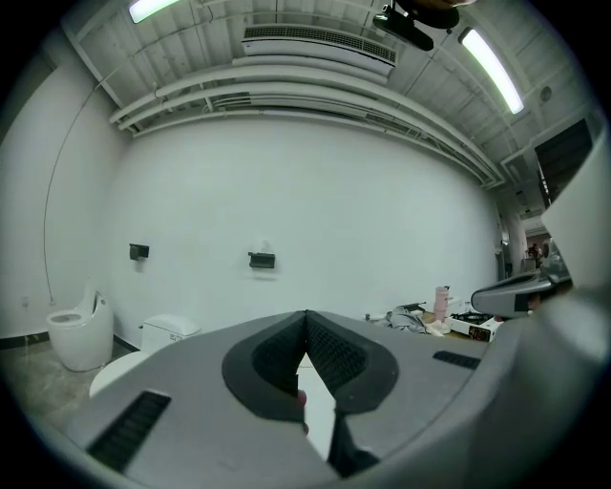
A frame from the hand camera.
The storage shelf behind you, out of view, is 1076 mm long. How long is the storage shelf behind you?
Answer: 1076 mm
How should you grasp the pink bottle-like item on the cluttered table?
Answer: Gently around its sides, keeping it upright
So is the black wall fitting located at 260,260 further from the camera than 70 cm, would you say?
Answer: Yep.
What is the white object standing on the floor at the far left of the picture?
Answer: A toilet
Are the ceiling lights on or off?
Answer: The ceiling lights are on.
